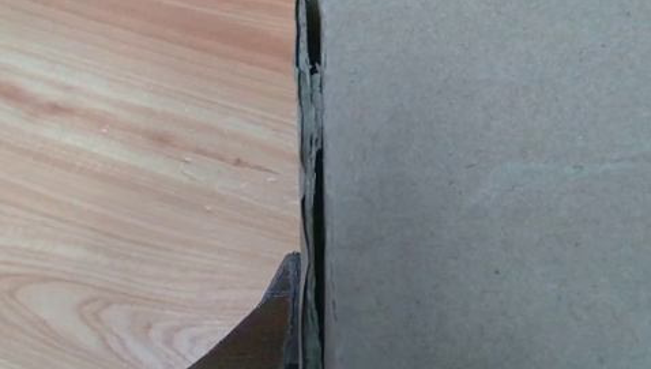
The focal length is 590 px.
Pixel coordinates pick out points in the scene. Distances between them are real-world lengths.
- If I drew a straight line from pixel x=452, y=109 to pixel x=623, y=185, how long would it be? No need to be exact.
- 2 cm.
